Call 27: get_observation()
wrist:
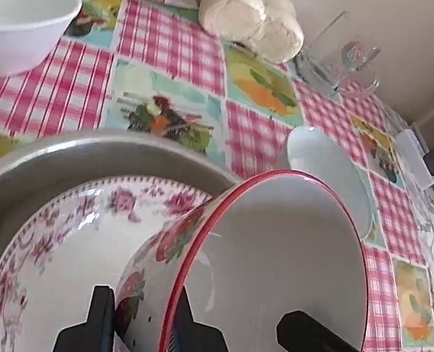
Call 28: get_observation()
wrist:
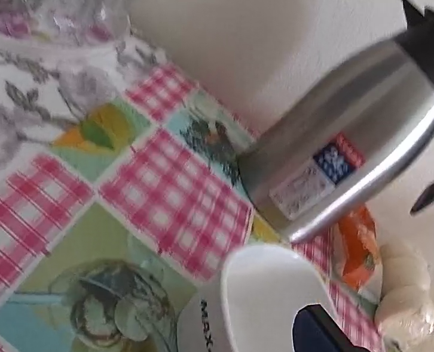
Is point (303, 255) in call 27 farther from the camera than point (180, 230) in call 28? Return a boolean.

False

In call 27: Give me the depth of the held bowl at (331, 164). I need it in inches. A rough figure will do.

14 in

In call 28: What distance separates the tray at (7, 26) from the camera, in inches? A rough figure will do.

11 in

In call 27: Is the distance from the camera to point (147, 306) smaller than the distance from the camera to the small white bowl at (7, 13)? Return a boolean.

True

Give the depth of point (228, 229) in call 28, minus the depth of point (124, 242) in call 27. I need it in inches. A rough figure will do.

5 in

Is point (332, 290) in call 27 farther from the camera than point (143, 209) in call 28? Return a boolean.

False

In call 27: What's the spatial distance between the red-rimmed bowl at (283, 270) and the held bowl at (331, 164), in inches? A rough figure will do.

8 in

